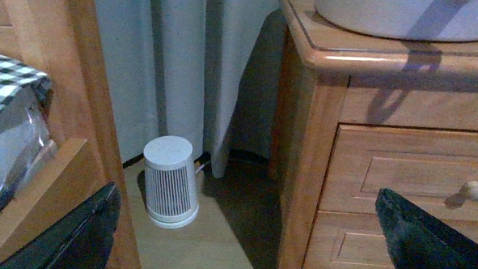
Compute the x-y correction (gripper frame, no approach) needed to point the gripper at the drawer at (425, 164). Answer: Go 25.4 cm right and 17.3 cm down.
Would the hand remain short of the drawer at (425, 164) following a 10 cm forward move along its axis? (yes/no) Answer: Yes.
